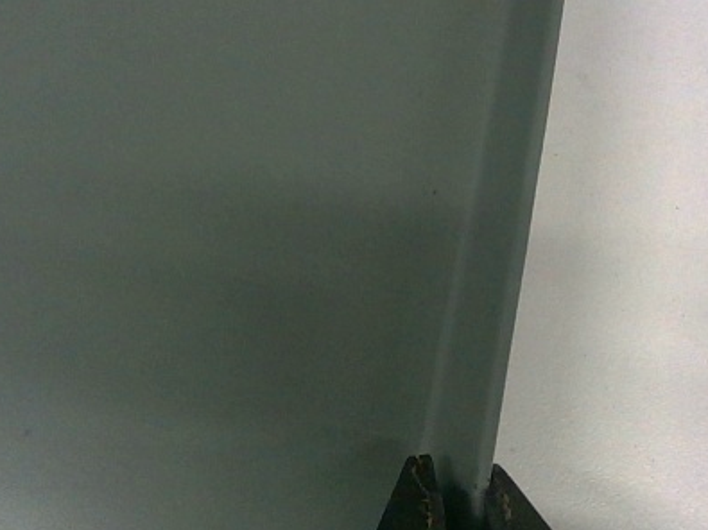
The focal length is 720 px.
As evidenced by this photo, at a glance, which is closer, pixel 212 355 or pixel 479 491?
pixel 479 491

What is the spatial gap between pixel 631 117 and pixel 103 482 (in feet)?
0.358

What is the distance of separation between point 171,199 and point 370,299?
0.138 feet

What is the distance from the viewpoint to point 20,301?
115 mm

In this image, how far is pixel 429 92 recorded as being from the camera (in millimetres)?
133

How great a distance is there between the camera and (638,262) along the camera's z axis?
0.405ft

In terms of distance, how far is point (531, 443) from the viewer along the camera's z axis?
11.2cm

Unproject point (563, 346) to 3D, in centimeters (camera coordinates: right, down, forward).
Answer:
(3.5, 1.4, 11.7)

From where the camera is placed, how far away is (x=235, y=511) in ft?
0.341

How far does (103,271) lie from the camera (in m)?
0.116

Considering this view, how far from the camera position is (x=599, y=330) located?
0.390 feet

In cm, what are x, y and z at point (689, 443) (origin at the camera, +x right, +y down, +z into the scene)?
(5.5, 2.9, 11.4)

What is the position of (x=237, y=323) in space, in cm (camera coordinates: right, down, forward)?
(-1.8, 0.9, 11.3)

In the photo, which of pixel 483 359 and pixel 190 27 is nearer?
pixel 483 359

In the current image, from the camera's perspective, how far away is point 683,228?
12.6 centimetres

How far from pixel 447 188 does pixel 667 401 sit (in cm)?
5.2

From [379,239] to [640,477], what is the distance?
0.194 ft

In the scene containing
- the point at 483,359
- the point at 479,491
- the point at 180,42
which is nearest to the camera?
the point at 479,491

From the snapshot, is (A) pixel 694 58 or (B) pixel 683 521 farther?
(A) pixel 694 58

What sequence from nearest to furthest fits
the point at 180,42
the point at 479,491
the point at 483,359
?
the point at 479,491 < the point at 483,359 < the point at 180,42

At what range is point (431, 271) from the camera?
0.402 ft

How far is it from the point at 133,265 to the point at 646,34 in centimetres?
10.3
